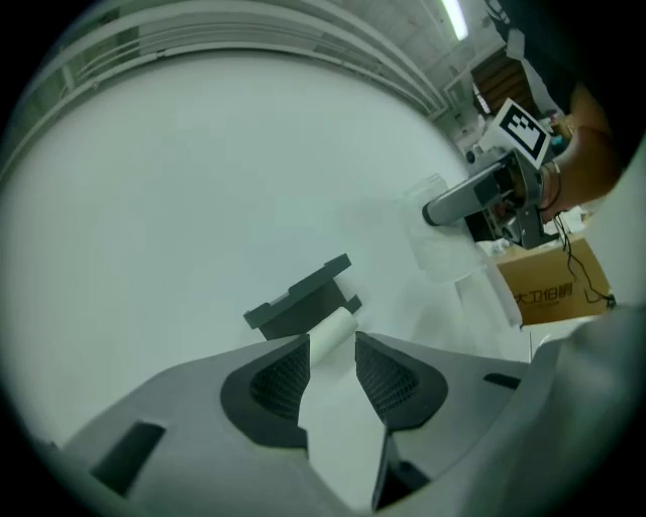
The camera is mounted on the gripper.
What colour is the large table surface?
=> The table surface is white.
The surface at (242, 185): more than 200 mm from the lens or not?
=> yep
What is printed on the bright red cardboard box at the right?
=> The cardboard box is brown rather than red, and it has dark Chinese characters printed on it.
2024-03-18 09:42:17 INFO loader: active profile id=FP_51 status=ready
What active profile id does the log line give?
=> The active profile id in the log line is FP_51.
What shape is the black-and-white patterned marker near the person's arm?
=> Square
